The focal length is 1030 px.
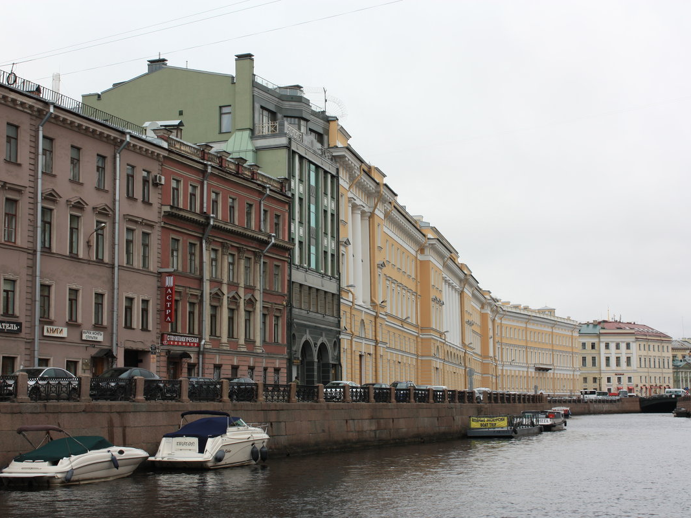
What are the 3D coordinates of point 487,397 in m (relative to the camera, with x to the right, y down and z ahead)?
(8.98, 8.80, 65.37)

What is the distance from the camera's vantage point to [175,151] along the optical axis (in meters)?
41.9

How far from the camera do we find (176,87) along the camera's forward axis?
53.4 metres

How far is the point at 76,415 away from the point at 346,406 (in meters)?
15.9

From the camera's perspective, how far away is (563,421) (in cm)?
7163

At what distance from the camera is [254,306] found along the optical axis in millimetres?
47764

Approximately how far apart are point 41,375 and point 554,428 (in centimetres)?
4700

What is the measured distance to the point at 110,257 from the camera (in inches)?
1508

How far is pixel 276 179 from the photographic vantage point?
167 ft

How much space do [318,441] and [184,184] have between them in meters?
12.8

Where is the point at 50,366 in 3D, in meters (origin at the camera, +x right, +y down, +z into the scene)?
(-10.01, 3.63, 34.79)

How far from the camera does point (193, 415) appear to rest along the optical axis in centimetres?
2985

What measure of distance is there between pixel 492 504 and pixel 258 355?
2523 cm

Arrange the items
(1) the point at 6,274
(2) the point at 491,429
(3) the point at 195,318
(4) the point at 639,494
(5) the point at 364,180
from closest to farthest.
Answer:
(4) the point at 639,494 → (1) the point at 6,274 → (3) the point at 195,318 → (2) the point at 491,429 → (5) the point at 364,180

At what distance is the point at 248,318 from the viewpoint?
47324 mm

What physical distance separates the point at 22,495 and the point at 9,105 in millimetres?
16025

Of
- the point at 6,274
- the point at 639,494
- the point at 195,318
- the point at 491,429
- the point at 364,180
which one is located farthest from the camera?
the point at 364,180

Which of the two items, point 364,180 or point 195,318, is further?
point 364,180

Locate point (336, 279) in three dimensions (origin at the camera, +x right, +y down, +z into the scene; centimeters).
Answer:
(-51, 115, 5803)

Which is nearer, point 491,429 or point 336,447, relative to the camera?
point 336,447

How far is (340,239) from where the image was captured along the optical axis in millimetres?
59626

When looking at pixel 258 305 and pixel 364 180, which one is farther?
pixel 364 180

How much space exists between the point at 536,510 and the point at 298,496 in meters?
5.31
